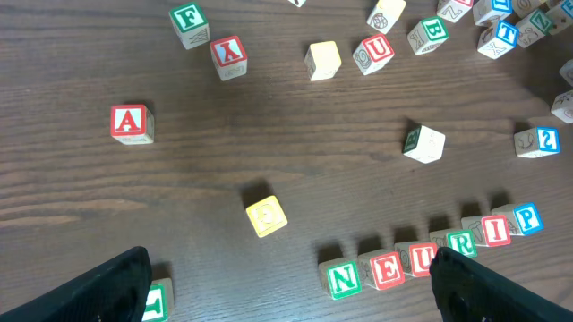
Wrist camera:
Question: moving the yellow-faced cube at pixel 267,217 right: does that increase its distance from the gripper?
Answer: no

Question: Is the yellow cube at pixel 323,62 to the right of the gripper?
Answer: yes

Question: Which direction in the image, down or up, should the yellow cube at pixel 323,62 be moved toward the yellow-faced cube at pixel 267,217?
Answer: down

Question: If the gripper travels 13 inches the way it's pointing, do its fingertips pass the point level with the yellow-faced cube at pixel 267,217?
Answer: yes

